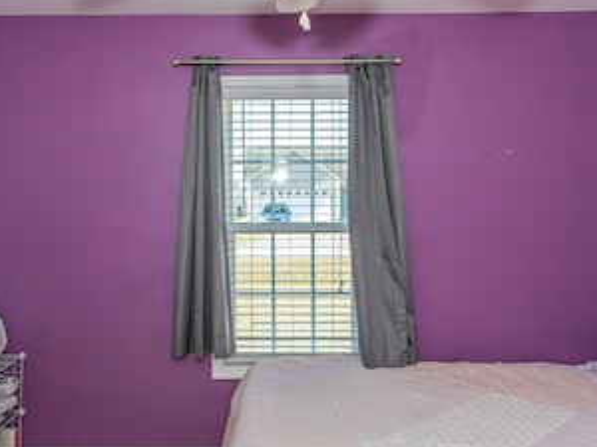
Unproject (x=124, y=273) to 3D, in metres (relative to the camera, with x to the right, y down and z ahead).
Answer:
(-0.98, 0.28, 3.48)

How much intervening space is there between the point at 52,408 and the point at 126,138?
1.56 m

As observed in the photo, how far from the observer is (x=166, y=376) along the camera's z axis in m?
3.50

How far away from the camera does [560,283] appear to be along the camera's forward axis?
3.51m

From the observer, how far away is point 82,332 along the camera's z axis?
3481 mm

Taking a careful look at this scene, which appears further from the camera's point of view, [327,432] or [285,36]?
[285,36]

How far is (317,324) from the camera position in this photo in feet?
11.9

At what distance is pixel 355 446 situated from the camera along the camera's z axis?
224cm

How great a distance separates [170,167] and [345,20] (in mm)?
1259

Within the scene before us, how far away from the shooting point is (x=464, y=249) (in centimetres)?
351

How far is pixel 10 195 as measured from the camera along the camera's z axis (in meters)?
3.44

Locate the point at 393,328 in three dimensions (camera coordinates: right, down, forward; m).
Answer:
(0.49, 0.55, 3.33)

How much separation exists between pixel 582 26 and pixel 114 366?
3.18m

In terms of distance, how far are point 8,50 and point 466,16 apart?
2.53 meters

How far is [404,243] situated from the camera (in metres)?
3.36

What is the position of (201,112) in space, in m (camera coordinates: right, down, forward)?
(-0.52, -0.60, 3.34)

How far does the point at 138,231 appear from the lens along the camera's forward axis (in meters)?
3.48

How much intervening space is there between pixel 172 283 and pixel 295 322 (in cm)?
74

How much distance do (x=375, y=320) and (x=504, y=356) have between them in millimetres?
800
